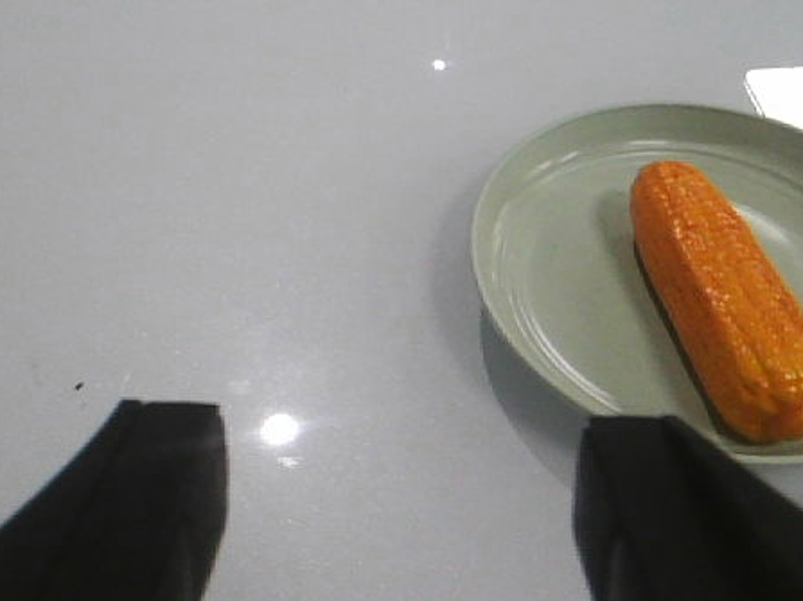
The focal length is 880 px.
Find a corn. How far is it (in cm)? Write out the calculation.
Location: (758, 359)
Edge pixels: (676, 333), (776, 269)
Span in pixels = √((776 − 676)² + (333 − 269)²) = 119 px
Actual span ≈ 4.4 cm
Depth = focal length × actual span / span in pixels = 880 × 4.4 / 119 = 32.5 cm
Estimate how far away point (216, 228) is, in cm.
41.2
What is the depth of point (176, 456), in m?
0.100
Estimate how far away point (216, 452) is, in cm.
10.6
